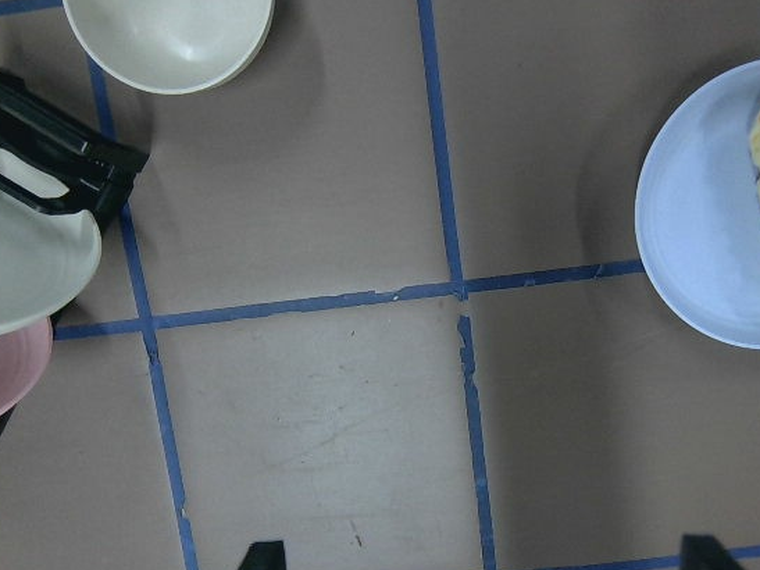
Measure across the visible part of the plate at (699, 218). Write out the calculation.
Actual size ≈ 19.5 cm
Edge pixels: (751, 63), (751, 346)
Size in the image = 346 - 63 = 283 px
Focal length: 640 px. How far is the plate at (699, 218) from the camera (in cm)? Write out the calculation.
Distance from the camera = focal length * actual size / size in the image = 640 * 19.5 / 283 = 44.1 cm
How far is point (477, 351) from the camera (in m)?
0.492
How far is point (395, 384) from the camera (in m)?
0.498
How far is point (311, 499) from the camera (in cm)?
51.5
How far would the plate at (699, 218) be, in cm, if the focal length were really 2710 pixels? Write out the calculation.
Distance from the camera = focal length * actual size / size in the image = 2710 * 19.5 / 283 = 186.7 cm
